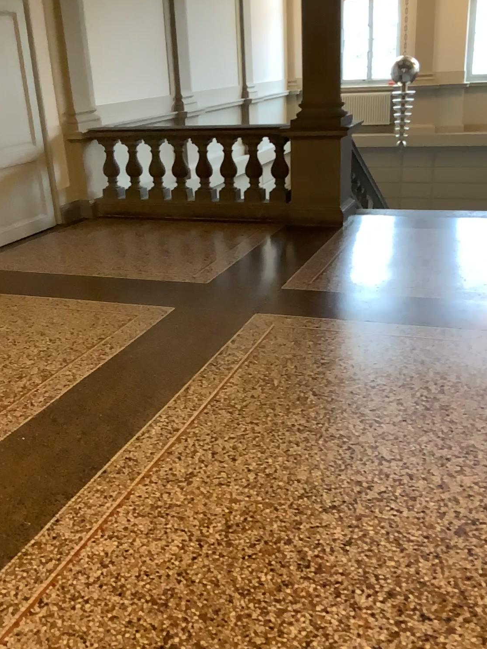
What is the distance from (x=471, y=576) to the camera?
82.3 inches

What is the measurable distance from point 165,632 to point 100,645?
7.1 inches

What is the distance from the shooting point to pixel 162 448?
2880 mm

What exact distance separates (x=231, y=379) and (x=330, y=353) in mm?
598

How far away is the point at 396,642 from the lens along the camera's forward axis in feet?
6.13

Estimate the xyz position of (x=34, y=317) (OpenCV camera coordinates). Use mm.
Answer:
(-1350, -45, 4510)

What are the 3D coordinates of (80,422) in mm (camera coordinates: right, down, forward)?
(-732, 441, 3123)

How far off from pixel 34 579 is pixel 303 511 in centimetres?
92

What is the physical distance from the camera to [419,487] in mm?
2545

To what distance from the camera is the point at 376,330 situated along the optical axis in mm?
4004

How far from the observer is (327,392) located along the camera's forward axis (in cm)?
330

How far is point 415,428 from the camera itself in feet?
9.70

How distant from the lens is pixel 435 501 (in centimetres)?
246

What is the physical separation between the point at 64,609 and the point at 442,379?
6.86ft

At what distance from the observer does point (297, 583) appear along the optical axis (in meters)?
2.10

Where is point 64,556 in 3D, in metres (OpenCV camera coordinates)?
(-0.59, 0.76, 2.26)

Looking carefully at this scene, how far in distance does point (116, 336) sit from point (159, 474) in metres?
1.55

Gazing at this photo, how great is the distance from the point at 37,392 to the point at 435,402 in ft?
6.26
